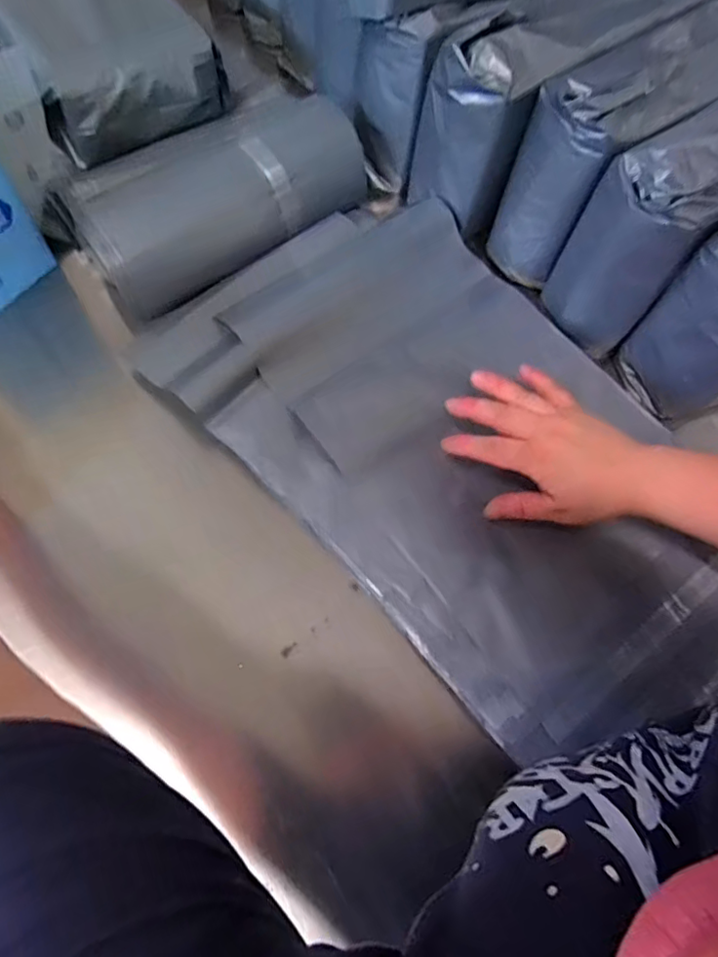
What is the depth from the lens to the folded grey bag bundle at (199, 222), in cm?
53.4
